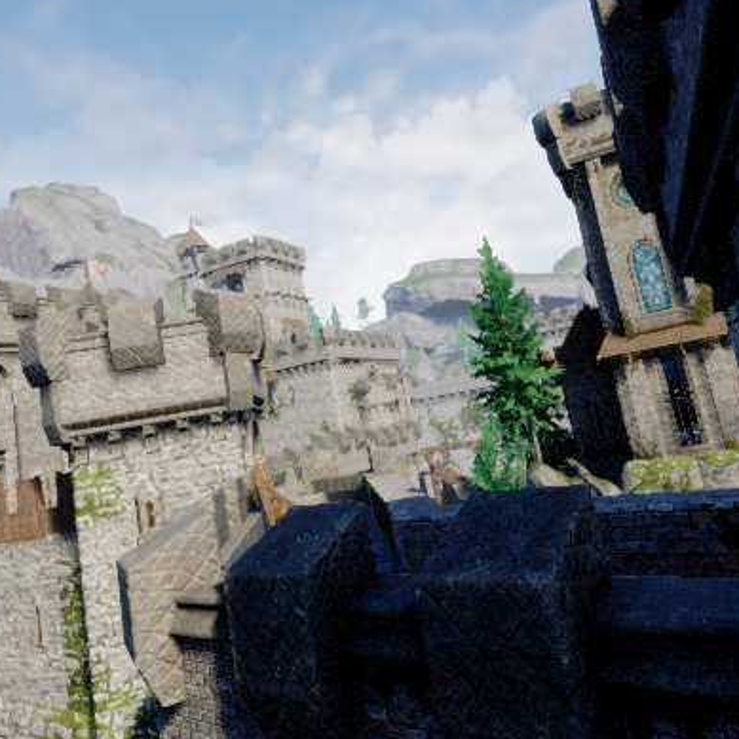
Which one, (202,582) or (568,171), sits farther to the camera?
(568,171)

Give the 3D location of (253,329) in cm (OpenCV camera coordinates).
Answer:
(-363, -134, 1941)

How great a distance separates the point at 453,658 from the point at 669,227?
27.7 ft

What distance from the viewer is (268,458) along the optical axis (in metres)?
42.7

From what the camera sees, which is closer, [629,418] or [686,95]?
[686,95]

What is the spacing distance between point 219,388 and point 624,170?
42.6 ft

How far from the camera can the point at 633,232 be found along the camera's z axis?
104 feet

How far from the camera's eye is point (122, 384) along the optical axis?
61.5 ft

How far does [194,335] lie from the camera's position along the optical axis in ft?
62.4

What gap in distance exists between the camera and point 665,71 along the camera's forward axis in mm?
5778

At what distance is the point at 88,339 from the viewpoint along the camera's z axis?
18.9 metres

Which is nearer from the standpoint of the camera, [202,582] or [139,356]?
[202,582]

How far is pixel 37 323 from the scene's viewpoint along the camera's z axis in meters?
18.2

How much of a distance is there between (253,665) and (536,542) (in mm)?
3769

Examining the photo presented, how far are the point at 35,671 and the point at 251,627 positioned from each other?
19.8 m

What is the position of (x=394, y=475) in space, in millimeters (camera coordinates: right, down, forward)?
(826, 3295, 19652)

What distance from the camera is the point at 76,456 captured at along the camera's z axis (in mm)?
18833

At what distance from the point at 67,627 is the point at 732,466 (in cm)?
2922

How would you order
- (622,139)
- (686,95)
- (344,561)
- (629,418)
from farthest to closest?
(629,418), (622,139), (344,561), (686,95)

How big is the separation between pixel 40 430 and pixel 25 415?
3.52ft

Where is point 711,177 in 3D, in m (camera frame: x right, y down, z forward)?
(3.16, -1.78, 5.33)

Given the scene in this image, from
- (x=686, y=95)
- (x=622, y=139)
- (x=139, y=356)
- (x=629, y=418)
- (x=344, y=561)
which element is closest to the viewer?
(x=686, y=95)

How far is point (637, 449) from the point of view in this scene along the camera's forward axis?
31855mm
